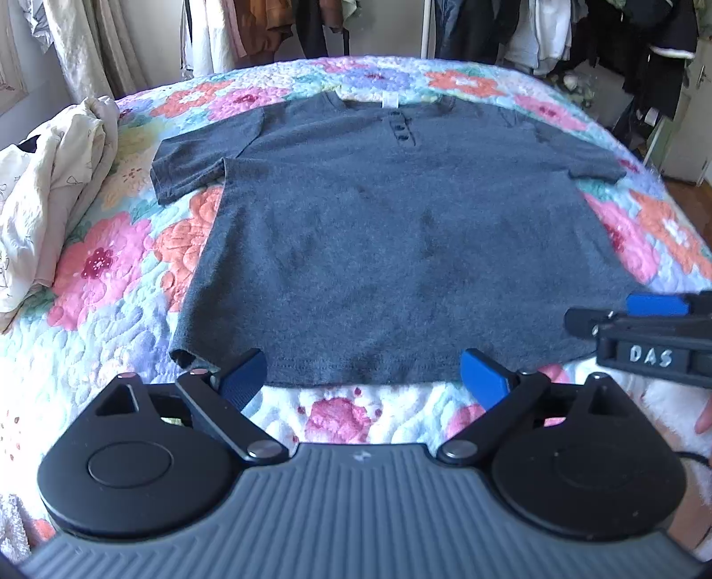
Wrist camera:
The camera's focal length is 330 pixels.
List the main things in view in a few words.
Shirt, floral quilt, hanging clothes, pale fabric, gripper parts
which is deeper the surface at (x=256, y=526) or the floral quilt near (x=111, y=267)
The farther one is the floral quilt near (x=111, y=267).
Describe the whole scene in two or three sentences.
A dark grey short-sleeved shirt is spread out on a bed covered with a colourful floral quilt. Clothes hang in the background, and a pale bundle of fabric lies at the left. Black gripper parts with blue pads show in the foreground.
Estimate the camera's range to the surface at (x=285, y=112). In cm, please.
Approximately 45.4 centimetres.
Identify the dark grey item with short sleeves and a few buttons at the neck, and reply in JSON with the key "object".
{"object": "henley shirt"}
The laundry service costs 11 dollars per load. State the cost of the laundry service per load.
The laundry service costs 11 dollars per load.
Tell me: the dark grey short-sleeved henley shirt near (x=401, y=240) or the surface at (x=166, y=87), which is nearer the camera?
The nearer one is the dark grey short-sleeved henley shirt near (x=401, y=240).
